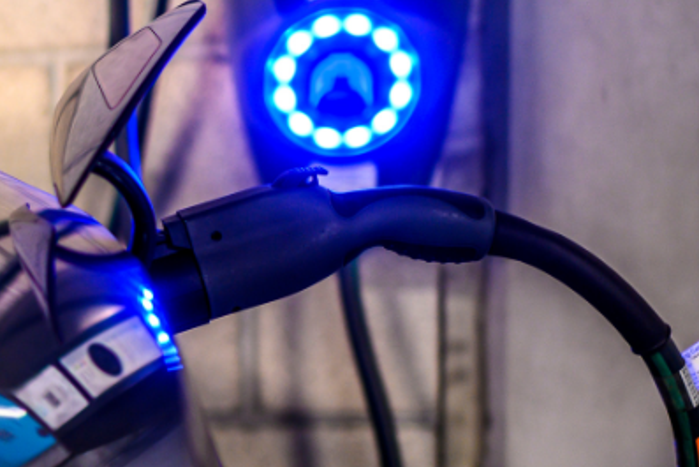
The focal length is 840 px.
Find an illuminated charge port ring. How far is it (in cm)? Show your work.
Pixel: (342, 81)
Endpoints: (266, 106), (419, 57)
Size in the image = sqrt((419 - 266)^2 + (106 - 57)^2) = 161 px
True size ≈ 13.7 cm
Depth = focal length * true size / size in the image = 840 * 13.7 / 161 = 71.5 cm
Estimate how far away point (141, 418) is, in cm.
36.2
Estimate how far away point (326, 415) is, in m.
0.886
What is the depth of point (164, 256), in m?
0.460
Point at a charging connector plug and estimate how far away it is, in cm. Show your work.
Pixel: (301, 242)
Endpoints: (150, 270), (488, 207)
Size in the image = sqrt((488 - 150)^2 + (270 - 207)^2) = 344 px
True size ≈ 19.1 cm
Depth = focal length * true size / size in the image = 840 * 19.1 / 344 = 46.6 cm
